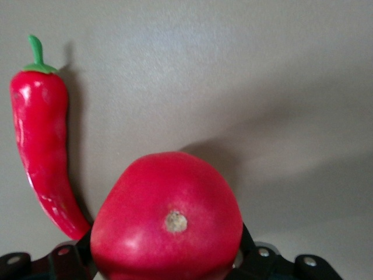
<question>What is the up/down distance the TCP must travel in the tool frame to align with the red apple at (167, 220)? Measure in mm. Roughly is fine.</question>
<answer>Should be 35 millimetres up.</answer>
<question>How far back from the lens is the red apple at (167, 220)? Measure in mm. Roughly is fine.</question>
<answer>I'd say 93 millimetres.</answer>
